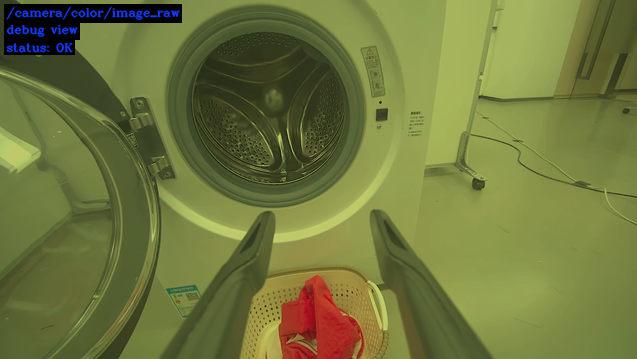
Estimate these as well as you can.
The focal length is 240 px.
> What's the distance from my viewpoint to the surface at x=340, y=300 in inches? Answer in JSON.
{"answer_in": 20.8}
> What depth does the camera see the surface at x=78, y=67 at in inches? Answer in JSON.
{"answer_in": 9.8}
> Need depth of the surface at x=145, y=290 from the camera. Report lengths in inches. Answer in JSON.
{"answer_in": 9.9}
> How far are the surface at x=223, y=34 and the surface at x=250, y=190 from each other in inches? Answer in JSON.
{"answer_in": 9.8}
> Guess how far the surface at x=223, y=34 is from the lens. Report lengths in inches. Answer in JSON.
{"answer_in": 12.9}
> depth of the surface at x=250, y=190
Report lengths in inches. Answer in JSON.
{"answer_in": 17.8}
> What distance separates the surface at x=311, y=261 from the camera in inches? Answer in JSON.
{"answer_in": 20.5}
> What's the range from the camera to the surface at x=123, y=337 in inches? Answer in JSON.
{"answer_in": 9.0}
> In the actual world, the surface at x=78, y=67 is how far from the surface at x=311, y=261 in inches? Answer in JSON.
{"answer_in": 18.3}
